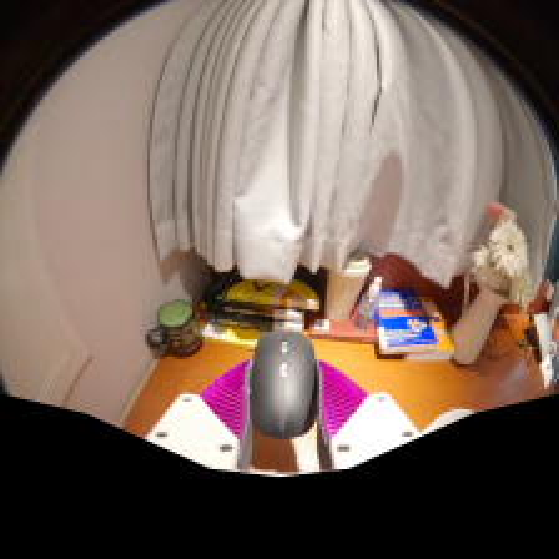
Less than 74 centimeters from the camera: is that where pixel (390, 205) is?
Yes
Less than 40 centimeters from the camera: is that where pixel (108, 230) is?
Yes
Less than 3 centimeters from the camera: is that where pixel (350, 440) is?
No
Less than 20 centimeters from the camera: is that where pixel (143, 388) is?
No
Less than 60 centimeters from the camera: is that where pixel (195, 131) is?
Yes
Less than 40 centimeters from the camera: is that where pixel (233, 121) is?
Yes
How far is pixel (183, 293) from where the picture was taken (centimetres)?
About 51.4 centimeters
